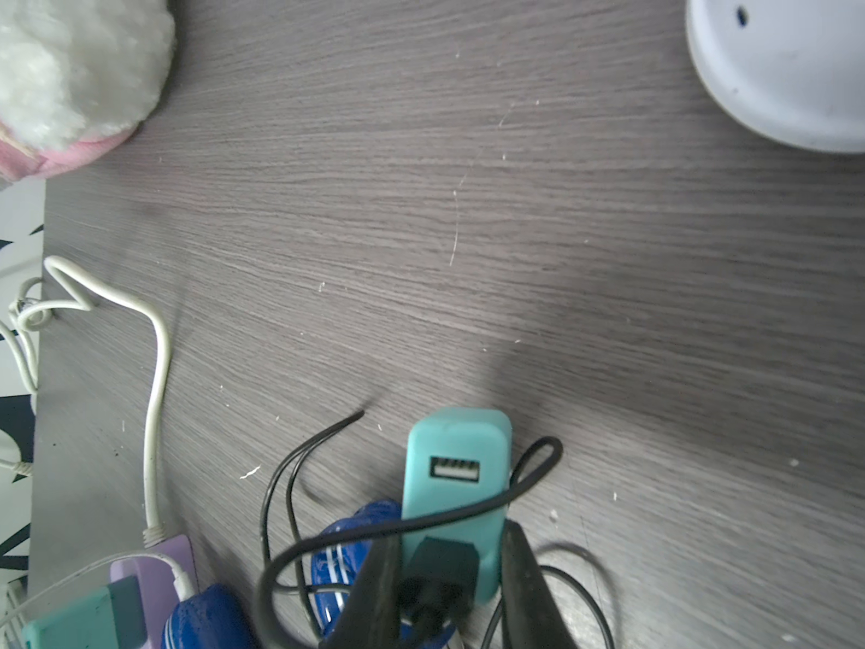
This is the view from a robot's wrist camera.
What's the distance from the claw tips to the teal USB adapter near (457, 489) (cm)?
about 1.5 cm
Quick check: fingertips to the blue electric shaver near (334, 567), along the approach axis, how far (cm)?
about 3.3 cm
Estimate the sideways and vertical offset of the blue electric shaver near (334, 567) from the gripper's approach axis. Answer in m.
left: 0.056 m, then down: 0.063 m
